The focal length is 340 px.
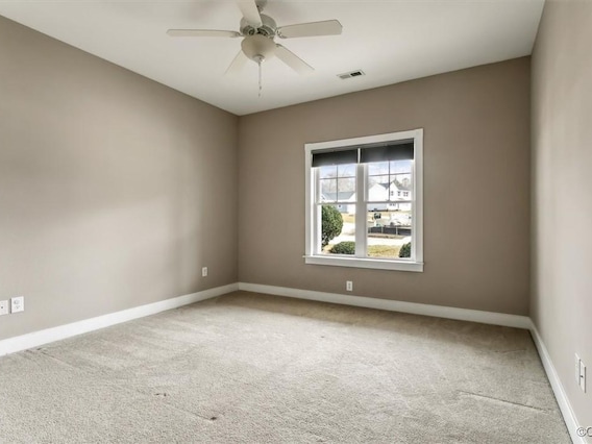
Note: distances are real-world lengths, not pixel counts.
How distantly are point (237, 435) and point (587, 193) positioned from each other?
82.9 inches

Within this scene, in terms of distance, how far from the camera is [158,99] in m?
4.24

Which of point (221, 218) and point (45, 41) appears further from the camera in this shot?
point (221, 218)

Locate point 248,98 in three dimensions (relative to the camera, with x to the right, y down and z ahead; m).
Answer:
(-0.65, -1.70, 4.71)

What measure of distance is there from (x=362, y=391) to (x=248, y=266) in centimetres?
337

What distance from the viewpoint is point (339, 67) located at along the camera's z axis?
373 cm

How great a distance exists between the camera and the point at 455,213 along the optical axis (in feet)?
12.4

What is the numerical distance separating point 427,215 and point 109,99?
3.75 m

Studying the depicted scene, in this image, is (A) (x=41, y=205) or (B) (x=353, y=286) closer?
(A) (x=41, y=205)

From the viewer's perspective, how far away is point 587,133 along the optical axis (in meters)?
1.56

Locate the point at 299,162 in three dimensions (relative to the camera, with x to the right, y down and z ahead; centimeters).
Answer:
(6, -86, 492)

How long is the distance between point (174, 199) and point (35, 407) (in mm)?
2731

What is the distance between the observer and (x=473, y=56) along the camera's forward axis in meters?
3.43

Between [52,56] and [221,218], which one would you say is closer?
[52,56]

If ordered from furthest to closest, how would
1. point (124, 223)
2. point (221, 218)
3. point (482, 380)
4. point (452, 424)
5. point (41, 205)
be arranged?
point (221, 218)
point (124, 223)
point (41, 205)
point (482, 380)
point (452, 424)

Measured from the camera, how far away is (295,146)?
4941 mm

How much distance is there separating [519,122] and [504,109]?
20 cm

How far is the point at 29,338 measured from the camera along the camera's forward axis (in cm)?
306

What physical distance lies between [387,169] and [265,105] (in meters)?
2.03

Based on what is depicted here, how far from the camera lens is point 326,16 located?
281cm

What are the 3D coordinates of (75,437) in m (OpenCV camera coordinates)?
(-1.13, 1.11, 1.80)

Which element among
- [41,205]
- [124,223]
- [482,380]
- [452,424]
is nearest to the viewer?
[452,424]

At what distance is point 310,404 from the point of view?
81.7 inches
